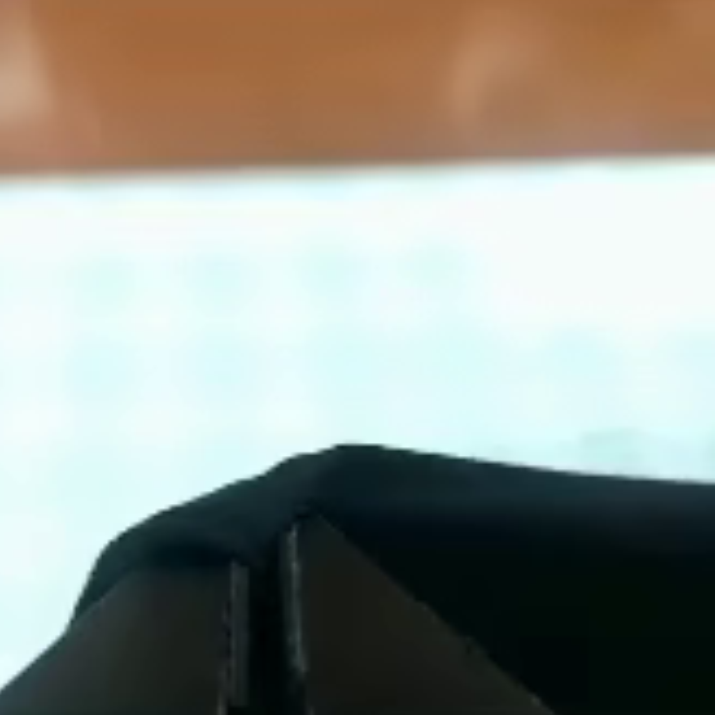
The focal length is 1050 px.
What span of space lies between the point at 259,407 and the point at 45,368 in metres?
0.132

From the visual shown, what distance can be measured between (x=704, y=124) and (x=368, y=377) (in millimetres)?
295

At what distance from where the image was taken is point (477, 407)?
0.645m

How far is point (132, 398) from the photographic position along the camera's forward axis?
24.37 inches

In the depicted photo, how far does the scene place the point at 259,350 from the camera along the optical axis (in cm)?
65.0

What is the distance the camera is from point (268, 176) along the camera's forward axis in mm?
719

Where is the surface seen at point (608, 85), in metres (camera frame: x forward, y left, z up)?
(0.699, -0.162, 0.177)

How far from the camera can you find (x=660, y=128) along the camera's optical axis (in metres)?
0.729

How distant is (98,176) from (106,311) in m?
0.111

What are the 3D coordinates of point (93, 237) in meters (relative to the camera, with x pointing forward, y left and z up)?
(0.678, 0.173, 0.079)

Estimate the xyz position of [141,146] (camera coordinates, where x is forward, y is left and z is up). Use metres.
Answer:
(0.699, 0.145, 0.143)

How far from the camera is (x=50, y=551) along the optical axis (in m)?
0.564

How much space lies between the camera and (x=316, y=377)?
645 millimetres

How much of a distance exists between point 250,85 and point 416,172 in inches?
5.26

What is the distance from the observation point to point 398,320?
67.4 cm

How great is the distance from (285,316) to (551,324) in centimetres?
17.1

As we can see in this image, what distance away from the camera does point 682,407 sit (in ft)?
2.162

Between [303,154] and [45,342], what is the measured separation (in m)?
0.217
